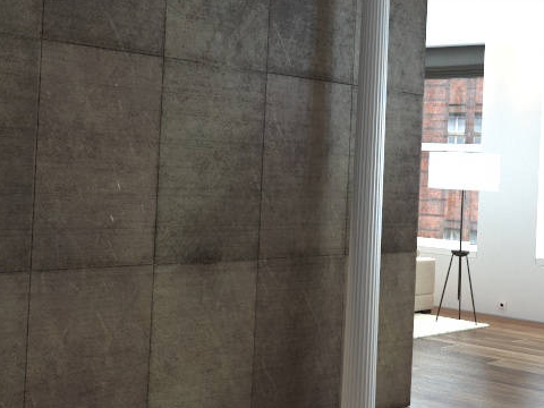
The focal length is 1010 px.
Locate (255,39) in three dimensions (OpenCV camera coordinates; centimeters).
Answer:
(-9, -87, 529)

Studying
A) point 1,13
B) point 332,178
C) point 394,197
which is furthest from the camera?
point 394,197

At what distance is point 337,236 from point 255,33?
1345 millimetres

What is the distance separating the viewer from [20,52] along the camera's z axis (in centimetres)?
419

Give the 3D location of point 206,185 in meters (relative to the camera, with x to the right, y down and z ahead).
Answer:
(-0.33, -0.10, 5.09)

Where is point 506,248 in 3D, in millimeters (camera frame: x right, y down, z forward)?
(2507, 473, 11013)

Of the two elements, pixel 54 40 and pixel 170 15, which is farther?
pixel 170 15

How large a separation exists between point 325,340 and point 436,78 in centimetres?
663

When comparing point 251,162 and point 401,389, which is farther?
point 401,389

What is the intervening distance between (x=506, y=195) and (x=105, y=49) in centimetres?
728

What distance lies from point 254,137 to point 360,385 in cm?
152

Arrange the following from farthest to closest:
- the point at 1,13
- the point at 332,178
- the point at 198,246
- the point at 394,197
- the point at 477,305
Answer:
1. the point at 477,305
2. the point at 394,197
3. the point at 332,178
4. the point at 198,246
5. the point at 1,13

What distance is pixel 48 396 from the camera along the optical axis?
442 cm

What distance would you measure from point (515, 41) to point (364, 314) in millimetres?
6123

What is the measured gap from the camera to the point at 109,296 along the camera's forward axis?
465 cm

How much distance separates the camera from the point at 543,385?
7.52 m

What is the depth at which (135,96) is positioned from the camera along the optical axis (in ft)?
15.4

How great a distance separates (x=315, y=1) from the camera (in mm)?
5653

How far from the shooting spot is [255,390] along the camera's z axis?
17.9 feet

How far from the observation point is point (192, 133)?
16.4 feet

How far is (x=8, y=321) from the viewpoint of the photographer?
4.23 m

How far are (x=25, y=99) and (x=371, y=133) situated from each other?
7.06 feet

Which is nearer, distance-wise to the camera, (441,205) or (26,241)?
(26,241)
